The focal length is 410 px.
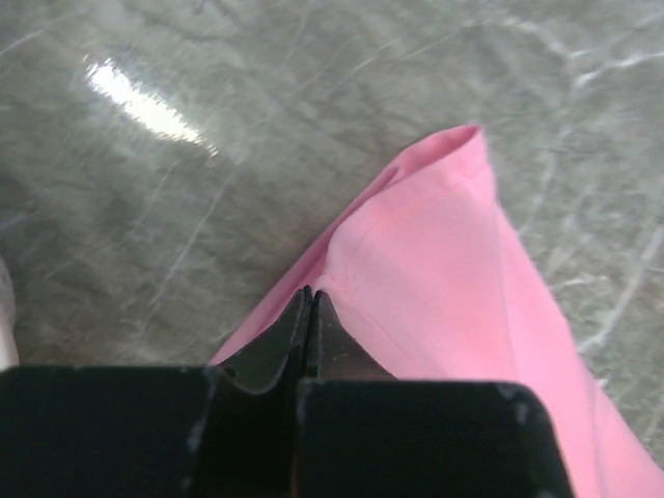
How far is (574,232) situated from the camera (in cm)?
26.8

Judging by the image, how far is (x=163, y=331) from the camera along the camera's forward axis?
0.185 metres

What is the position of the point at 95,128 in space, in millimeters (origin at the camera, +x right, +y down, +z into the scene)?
(-94, -50, 161)

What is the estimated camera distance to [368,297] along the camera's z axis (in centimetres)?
21.8

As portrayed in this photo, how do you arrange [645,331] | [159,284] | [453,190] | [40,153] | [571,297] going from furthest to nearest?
[645,331] > [571,297] > [453,190] > [159,284] > [40,153]

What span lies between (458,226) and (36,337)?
210 mm

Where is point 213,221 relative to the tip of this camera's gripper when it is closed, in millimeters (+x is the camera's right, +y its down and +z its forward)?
(-47, -31, 35)

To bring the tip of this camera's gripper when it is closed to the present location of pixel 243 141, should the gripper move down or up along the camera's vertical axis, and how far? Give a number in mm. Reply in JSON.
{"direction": "up", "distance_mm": 67}

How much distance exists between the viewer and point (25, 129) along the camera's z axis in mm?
153

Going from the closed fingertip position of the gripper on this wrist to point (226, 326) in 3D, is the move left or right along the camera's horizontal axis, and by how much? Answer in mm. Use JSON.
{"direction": "left", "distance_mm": 44}

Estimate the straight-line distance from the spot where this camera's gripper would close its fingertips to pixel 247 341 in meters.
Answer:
0.067

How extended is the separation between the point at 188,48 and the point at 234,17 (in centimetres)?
2.4

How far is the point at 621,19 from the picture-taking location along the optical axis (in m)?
0.248

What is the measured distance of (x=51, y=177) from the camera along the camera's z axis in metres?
0.159

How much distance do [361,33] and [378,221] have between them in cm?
9.1

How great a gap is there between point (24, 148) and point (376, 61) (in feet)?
0.511

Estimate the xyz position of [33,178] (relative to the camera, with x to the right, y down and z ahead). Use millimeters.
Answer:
(-116, -28, 157)

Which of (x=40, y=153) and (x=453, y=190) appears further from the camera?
(x=453, y=190)

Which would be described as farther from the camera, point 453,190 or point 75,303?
point 453,190

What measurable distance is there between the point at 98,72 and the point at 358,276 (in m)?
0.146

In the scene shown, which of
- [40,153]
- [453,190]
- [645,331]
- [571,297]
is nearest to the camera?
[40,153]

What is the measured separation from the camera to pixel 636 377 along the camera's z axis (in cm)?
32.5

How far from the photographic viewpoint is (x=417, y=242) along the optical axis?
223 mm

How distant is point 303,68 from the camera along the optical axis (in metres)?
0.185

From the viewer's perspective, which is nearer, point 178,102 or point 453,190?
point 178,102

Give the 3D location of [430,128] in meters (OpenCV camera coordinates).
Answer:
(0.053, -0.065, 0.214)

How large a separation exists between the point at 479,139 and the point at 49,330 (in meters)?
0.229
